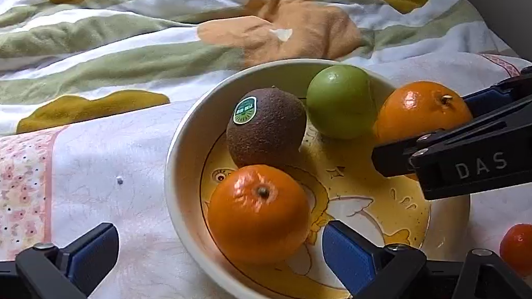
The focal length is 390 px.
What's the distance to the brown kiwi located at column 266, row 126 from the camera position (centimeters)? 23.8 cm
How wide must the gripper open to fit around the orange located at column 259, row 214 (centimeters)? 5.7 cm
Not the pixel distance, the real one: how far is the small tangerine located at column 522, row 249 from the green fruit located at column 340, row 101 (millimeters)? 165 mm
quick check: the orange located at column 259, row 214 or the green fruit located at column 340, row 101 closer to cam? the orange
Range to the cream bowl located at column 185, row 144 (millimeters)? 252 mm
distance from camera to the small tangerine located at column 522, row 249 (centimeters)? 18.8 cm
